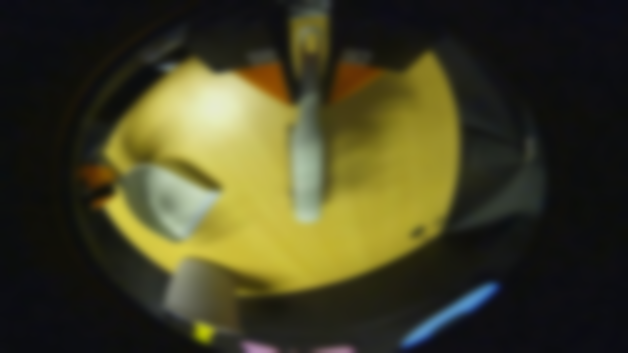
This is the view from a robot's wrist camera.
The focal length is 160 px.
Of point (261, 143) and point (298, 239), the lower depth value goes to point (261, 143).
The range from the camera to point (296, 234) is 24.8 centimeters.
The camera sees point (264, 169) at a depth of 19.3 centimeters.
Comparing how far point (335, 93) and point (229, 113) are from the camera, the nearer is point (335, 93).
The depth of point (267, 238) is 24.3 centimeters.
